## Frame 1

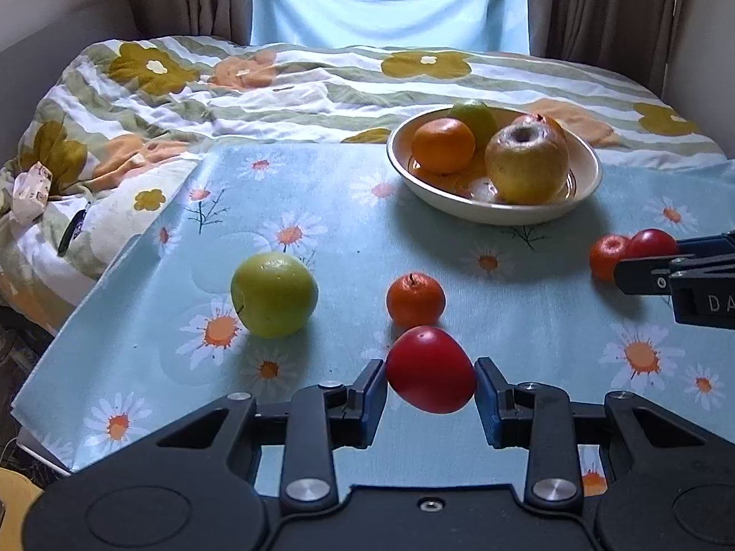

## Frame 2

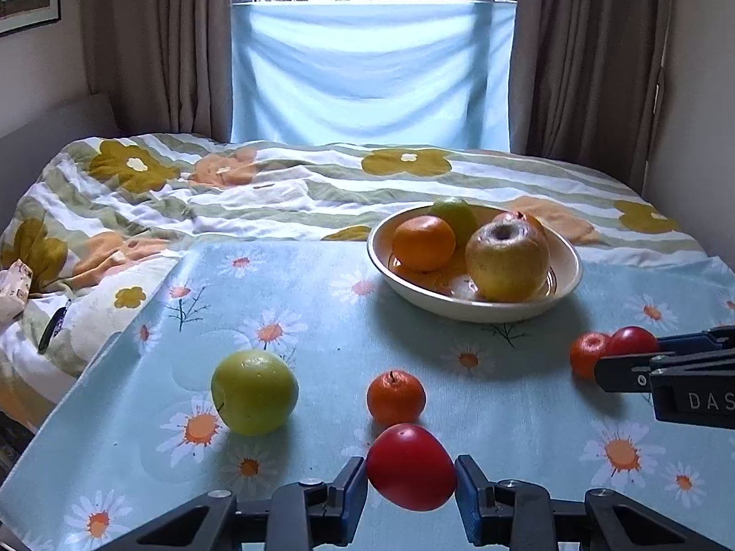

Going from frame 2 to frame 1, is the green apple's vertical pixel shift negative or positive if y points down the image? negative
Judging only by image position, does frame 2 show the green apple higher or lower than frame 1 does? lower
